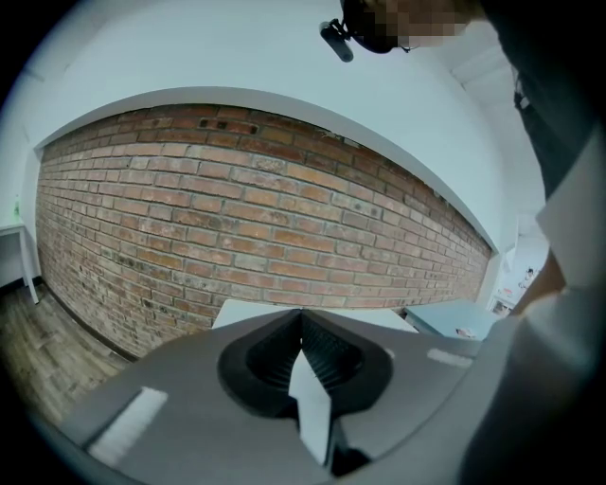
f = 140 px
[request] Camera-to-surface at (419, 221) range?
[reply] Roughly 61.0cm.
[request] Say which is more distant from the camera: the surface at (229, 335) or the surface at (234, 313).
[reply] The surface at (234, 313).
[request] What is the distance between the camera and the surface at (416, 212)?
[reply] Roughly 59.6cm.
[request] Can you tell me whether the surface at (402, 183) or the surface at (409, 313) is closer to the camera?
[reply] The surface at (402, 183).
